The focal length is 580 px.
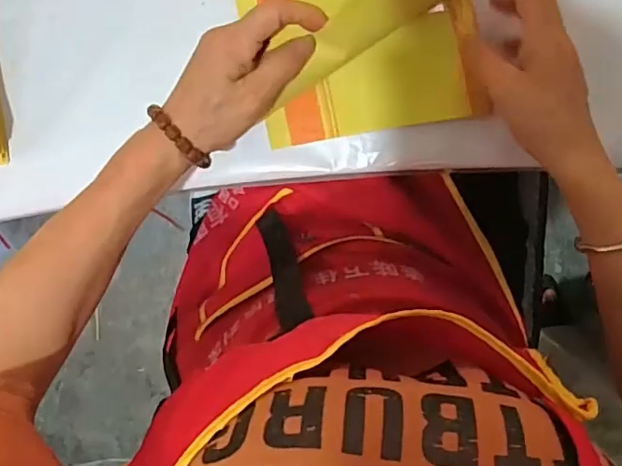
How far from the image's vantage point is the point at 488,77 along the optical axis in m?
0.337

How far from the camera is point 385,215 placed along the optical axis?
0.500 meters

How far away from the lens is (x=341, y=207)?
1.698 ft

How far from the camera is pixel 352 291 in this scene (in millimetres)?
417

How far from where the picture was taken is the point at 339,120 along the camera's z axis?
39.6 cm

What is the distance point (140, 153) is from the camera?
332mm

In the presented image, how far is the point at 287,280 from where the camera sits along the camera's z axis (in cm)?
45.9

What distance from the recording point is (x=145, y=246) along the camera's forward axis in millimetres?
1345

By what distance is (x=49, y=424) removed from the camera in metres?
1.498
